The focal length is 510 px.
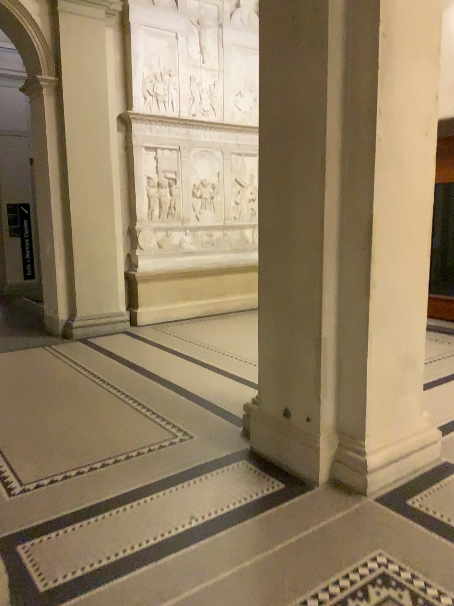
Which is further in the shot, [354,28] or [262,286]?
[262,286]

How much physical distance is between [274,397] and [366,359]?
653 millimetres

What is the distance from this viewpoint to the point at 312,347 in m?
2.87

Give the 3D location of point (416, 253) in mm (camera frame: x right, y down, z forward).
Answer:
(1116, -252, 2965)

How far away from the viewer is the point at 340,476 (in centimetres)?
284

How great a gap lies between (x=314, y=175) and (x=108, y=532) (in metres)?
2.08

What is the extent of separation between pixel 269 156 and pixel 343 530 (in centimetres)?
204

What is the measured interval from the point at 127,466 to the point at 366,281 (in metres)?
1.79

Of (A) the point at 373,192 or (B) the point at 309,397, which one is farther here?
(B) the point at 309,397

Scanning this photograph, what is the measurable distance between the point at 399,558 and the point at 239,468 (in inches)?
42.0

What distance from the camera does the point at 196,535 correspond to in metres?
2.41

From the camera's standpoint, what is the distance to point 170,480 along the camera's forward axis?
289cm

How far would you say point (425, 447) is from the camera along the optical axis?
3098mm

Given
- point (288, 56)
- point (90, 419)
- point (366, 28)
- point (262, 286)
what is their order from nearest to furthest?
point (366, 28) → point (288, 56) → point (262, 286) → point (90, 419)

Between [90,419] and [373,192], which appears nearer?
[373,192]

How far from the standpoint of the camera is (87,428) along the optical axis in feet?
11.8

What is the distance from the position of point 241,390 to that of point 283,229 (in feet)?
6.23

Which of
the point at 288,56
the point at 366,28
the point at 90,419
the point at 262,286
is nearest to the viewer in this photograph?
the point at 366,28

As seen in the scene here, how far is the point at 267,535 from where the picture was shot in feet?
7.87

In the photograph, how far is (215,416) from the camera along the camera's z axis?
12.5 feet

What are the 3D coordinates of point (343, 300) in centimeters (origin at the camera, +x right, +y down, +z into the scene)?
(67, 2, 288)

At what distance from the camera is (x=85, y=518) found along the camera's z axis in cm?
255

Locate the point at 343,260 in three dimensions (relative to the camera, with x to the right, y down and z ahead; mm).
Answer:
(657, -202, 2840)
